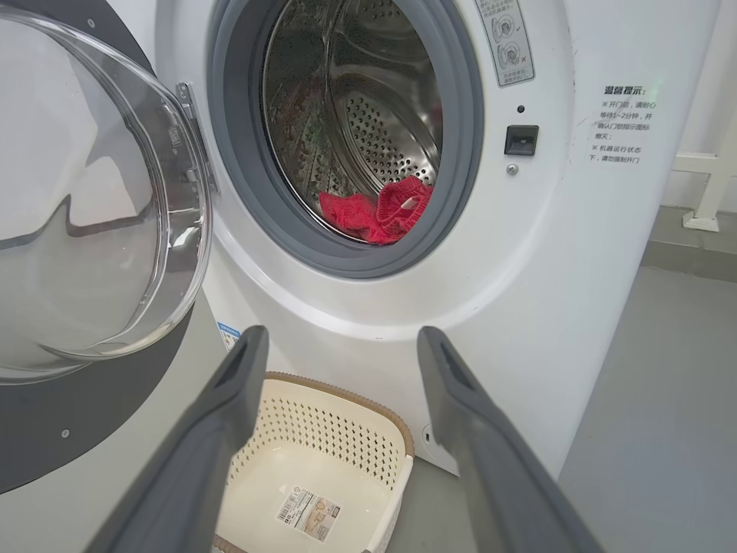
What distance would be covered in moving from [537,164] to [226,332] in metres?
0.55

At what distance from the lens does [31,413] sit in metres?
0.26

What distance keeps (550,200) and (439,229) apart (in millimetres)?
94

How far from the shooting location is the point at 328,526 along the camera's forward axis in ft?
1.52

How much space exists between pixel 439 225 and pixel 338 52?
0.41 meters

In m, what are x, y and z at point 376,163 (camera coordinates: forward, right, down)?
(0.667, 0.013, -0.199)

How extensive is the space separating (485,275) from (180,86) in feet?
1.32

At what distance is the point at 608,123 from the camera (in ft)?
0.78

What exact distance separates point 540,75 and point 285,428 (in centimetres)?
53.4

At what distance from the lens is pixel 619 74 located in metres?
0.22

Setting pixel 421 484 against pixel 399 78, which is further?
pixel 399 78

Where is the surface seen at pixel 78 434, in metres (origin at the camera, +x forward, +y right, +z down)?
(0.305, -0.256, 0.141)

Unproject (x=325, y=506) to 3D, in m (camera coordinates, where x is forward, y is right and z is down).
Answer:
(0.484, -0.056, 0.299)

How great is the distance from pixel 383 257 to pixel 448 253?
7.1 cm

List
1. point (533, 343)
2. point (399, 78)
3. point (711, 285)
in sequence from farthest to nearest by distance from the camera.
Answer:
point (711, 285) → point (399, 78) → point (533, 343)

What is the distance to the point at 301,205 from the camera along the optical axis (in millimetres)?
524

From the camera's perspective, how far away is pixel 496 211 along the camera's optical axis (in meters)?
0.32

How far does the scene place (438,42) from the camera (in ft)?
0.91

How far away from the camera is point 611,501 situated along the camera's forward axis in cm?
47.8

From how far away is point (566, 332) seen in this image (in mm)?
318

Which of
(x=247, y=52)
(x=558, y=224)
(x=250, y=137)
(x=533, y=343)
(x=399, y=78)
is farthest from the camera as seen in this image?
(x=399, y=78)

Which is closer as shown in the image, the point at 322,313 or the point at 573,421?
the point at 573,421

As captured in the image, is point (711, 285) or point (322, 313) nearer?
point (322, 313)
